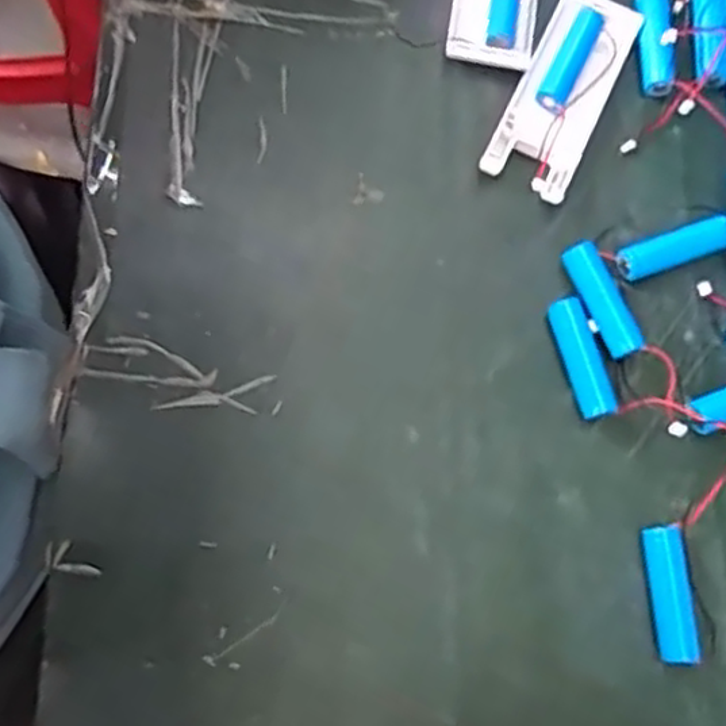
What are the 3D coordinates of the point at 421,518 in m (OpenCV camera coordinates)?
(0.023, 0.062, 0.344)

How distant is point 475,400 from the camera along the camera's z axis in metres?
0.358

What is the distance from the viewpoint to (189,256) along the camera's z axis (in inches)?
14.24

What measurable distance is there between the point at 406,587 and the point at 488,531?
40 mm

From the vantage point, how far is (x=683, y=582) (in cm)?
33.6

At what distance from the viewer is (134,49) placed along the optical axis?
384 millimetres

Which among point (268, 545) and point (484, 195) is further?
point (484, 195)

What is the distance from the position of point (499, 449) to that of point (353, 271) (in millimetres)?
97

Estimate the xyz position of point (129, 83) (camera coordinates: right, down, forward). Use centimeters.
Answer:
(-10.6, -12.7, 38.0)

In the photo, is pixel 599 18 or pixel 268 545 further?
pixel 599 18

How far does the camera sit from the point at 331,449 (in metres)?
0.349

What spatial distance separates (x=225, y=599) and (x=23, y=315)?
0.507ft

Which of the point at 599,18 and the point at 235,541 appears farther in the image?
the point at 599,18

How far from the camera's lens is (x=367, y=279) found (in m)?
0.367

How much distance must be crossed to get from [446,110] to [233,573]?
0.225m

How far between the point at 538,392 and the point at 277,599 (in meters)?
0.137

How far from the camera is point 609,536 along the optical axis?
35.0 cm

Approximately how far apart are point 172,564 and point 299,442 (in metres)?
0.068

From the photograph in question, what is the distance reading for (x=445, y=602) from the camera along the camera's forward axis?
0.337m

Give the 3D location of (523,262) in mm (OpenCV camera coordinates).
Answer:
(71, -44, 377)

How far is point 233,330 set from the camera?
0.356 m
